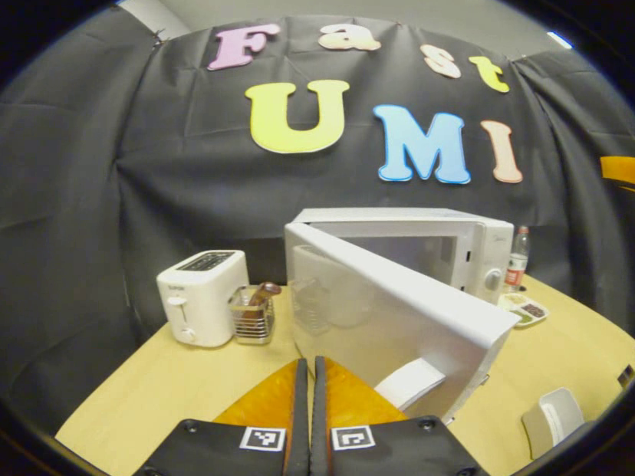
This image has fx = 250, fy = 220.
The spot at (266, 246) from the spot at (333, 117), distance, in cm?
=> 53 cm
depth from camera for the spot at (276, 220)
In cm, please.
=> 75 cm
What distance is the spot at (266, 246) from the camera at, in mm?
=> 754 mm
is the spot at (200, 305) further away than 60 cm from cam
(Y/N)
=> N
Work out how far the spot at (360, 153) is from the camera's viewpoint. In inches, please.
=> 29 in
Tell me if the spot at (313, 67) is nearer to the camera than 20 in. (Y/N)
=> N
